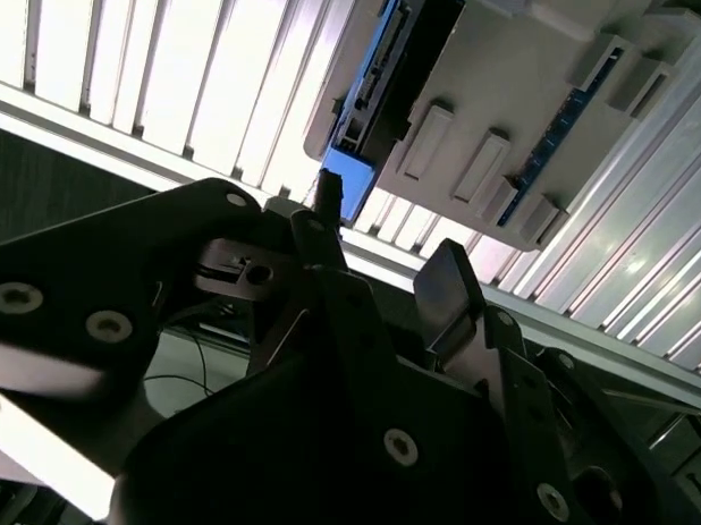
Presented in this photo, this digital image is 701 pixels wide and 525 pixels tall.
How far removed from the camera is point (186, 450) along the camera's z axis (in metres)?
0.058

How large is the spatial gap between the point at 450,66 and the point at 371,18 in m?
0.060

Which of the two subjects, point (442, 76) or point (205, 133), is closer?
point (442, 76)

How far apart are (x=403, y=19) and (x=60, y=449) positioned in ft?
0.522

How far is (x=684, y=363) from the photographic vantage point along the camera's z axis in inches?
16.90

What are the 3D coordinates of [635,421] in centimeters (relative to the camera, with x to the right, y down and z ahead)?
(92.0, 51.2, 142.8)

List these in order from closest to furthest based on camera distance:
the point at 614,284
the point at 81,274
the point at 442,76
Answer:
the point at 81,274, the point at 442,76, the point at 614,284

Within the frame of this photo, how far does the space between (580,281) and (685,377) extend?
0.171 m

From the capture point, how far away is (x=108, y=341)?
0.063m

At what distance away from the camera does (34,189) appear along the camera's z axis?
3.525ft

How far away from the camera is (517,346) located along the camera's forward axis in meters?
0.112

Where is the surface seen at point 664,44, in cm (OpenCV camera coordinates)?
(20.2, -14.0, 28.4)

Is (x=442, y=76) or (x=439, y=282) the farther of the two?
(x=442, y=76)

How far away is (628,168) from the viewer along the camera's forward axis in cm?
33.3

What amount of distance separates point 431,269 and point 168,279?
0.087 metres

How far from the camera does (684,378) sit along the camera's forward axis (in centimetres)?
43.7

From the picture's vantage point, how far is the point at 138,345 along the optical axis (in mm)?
64

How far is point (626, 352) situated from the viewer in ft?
1.392

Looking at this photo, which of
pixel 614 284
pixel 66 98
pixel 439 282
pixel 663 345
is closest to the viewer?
pixel 439 282

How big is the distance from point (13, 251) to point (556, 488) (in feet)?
0.302

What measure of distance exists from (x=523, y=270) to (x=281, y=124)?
23.2cm

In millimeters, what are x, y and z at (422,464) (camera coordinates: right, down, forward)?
(10, 29, 63)

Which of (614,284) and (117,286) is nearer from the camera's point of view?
(117,286)
